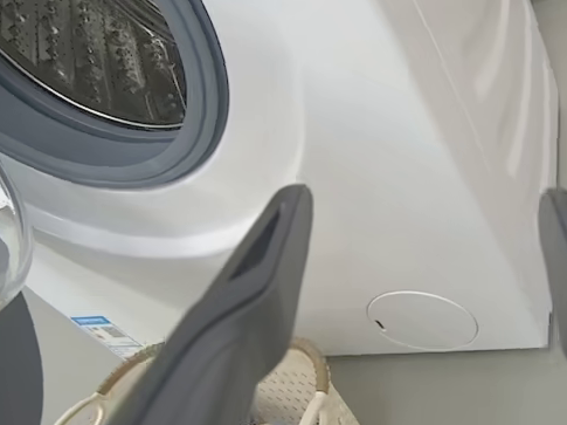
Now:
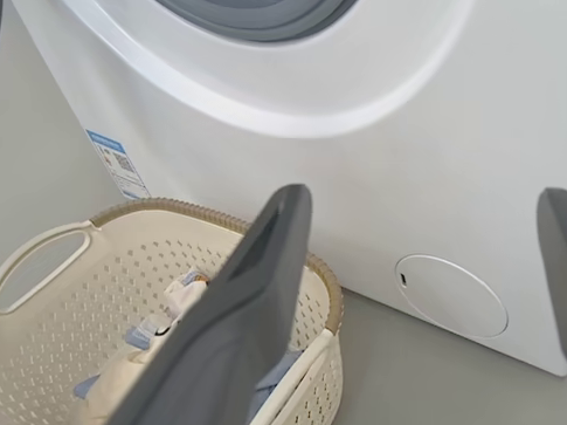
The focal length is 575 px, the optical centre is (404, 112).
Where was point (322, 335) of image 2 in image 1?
[315, 397]
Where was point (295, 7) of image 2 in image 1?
[185, 141]
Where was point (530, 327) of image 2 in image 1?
[499, 317]
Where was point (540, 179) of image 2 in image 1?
[425, 193]
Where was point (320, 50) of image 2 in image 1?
[220, 167]
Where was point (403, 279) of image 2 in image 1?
[380, 324]
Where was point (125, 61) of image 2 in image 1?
[77, 243]
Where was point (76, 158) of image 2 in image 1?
[79, 350]
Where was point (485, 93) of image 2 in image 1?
[349, 146]
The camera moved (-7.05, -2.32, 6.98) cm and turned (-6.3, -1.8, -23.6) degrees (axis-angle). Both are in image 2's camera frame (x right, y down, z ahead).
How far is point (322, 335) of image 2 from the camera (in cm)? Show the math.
Match in image 1: (315, 397)
Lens distortion: small
Without the rotation = (315, 397) rotated by (6.3, 1.8, 23.6) degrees = (247, 270)
Parallax in x = 247 − 322 = -75 px
Pixels from centre = 247 − 404 = -157 px
Depth = (focal length × move right − pixels from centre × move ahead) / parallax = (575 × (-7.05) − (-157) × 6.98) / (-75) = (-4053.75 − (-1095.86)) / (-75) = -2957.89 / (-75) = 39.4 cm
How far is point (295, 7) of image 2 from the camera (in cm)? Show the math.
Match in image 1: (185, 141)
Lens distortion: small
Without the rotation = (185, 141) rotated by (6.3, 1.8, 23.6) degrees = (223, -7)
Parallax in x = 223 − 295 = -72 px
Pixels from centre = 223 − 404 = -181 px
Depth = (focal length × move right − pixels from centre × move ahead) / parallax = (575 × (-7.05) − (-181) × 6.98) / (-72) = (-4053.75 − (-1263.38)) / (-72) = -2790.37 / (-72) = 38.8 cm
